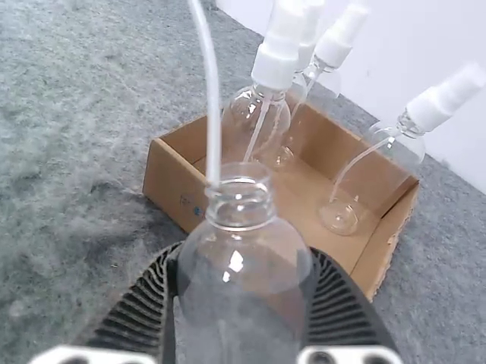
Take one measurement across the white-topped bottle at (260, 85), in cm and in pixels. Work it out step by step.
Actual size ≈ 7.7 cm
Opposite edges: (250, 159), (269, 24)
Size in the image = √((269 - 250)² + (159 - 24)²) = 136 px
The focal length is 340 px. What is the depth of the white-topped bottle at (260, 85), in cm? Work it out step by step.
Distance = focal length · actual size / size in the image = 340 · 7.7 / 136 = 19.2 cm
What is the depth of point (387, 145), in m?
0.232
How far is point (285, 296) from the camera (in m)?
0.109
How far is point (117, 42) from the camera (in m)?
0.372
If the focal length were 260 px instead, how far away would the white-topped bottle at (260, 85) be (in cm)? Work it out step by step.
Distance = focal length · actual size / size in the image = 260 · 7.7 / 136 = 14.7 cm
